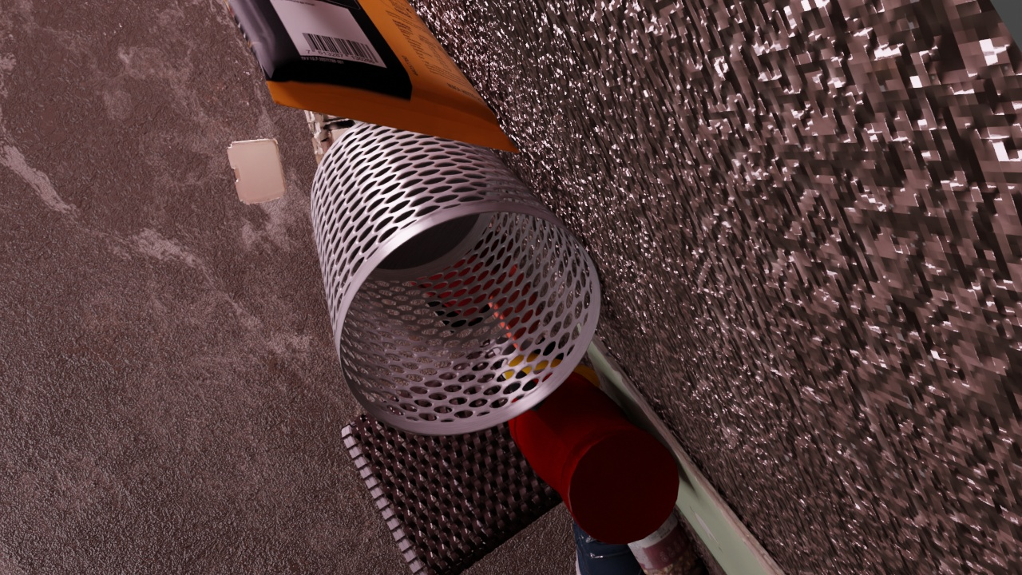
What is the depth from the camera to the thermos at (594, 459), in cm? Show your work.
Edge pixels: (548, 395), (655, 531)
Real span across the line of sight ≈ 13.3 cm
Span in pixels = sqrt((655 - 548)^2 + (531 - 395)^2) = 173 px
Focal length ≈ 730 px
Depth = focal length * real span / span in pixels = 730 * 13.3 / 173 = 56.1 cm
